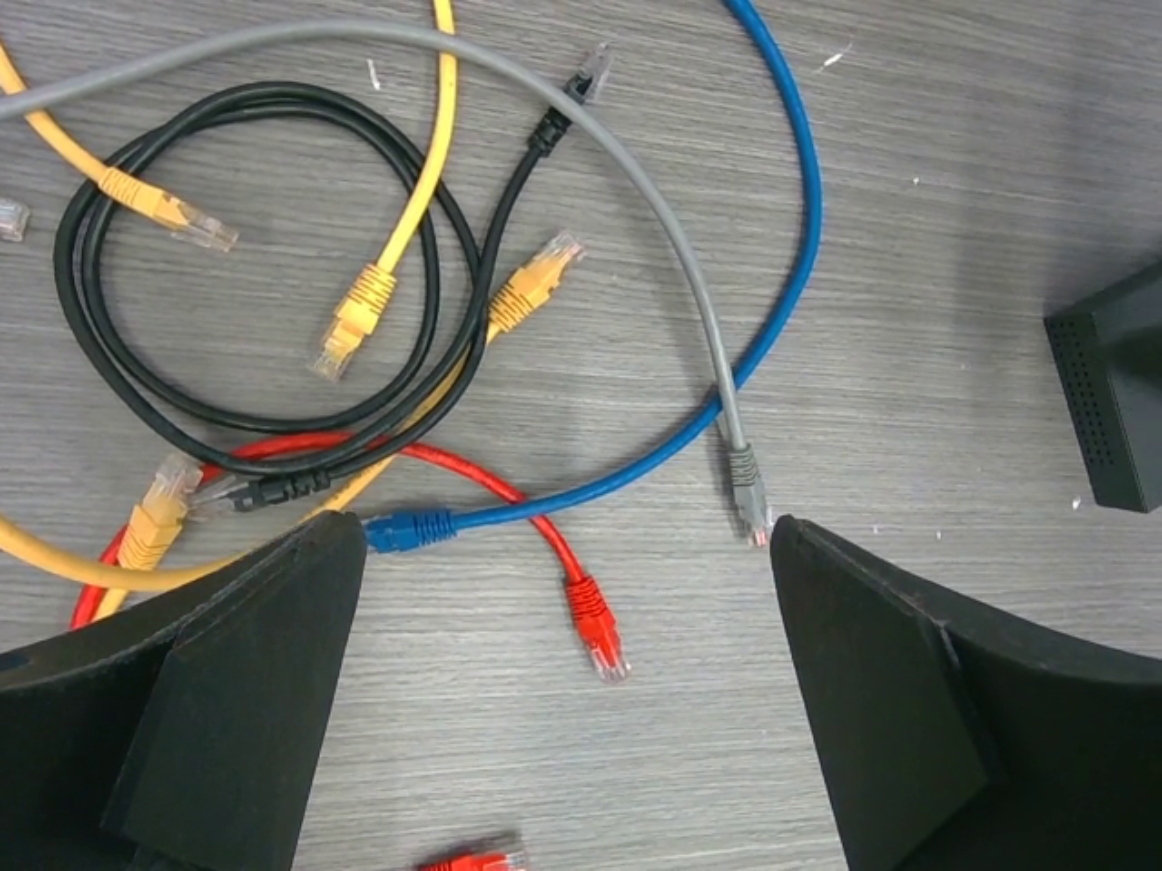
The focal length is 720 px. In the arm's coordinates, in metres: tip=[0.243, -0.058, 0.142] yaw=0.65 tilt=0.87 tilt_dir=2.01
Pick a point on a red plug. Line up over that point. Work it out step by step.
Red plug: pixel (594, 625)
Going straight down, the gripper lands at: (489, 477)
Offset right in the image: about 0.041 m
Offset up in the image: about -0.059 m
Image right, in the arm's axes = (cos(yaw), sin(yaw)) = (cos(0.65), sin(0.65)) = (0.796, 0.605)
Image up, in the arm's axes = (-sin(yaw), cos(yaw)) = (-0.605, 0.796)
Move = offset right * image right + offset up * image up = 0.041 * (0.796, 0.605) + (-0.059) * (-0.605, 0.796) = (0.068, -0.022) m
Goal = tip + move = (0.243, -0.058) + (0.068, -0.022) = (0.311, -0.080) m
Length of the move = sqrt(0.068^2 + (-0.022)^2) = 0.071 m
Lined up to begin with (within 0.02 m)? 0.071 >= 0.02, so no
